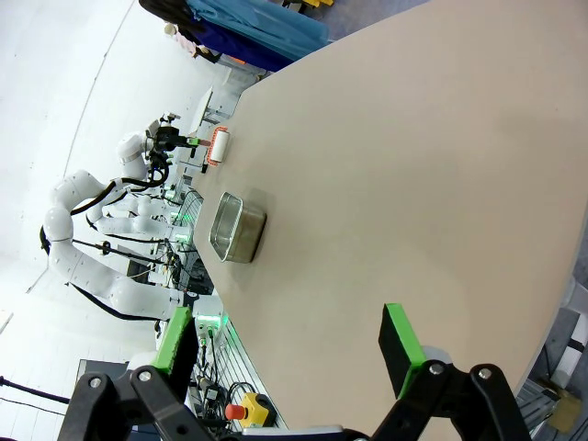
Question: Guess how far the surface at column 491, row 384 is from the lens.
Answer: Roughly 79 millimeters.

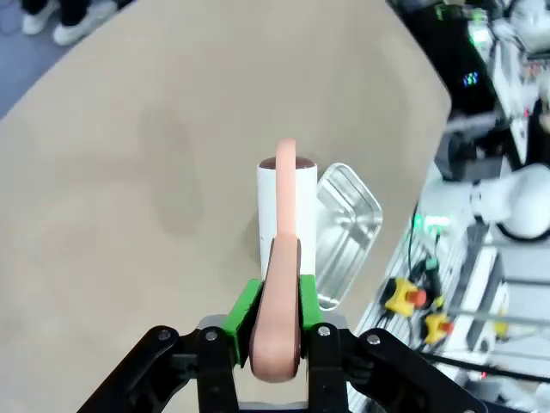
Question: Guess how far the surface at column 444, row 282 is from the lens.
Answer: Roughly 928 millimeters.

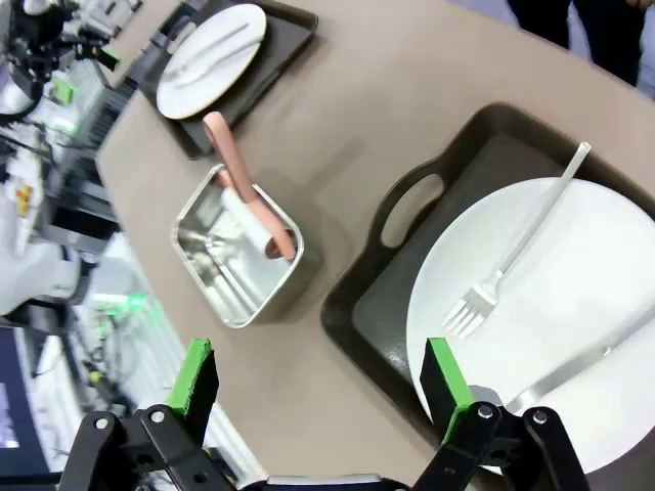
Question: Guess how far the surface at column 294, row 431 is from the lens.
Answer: Roughly 370 millimeters.

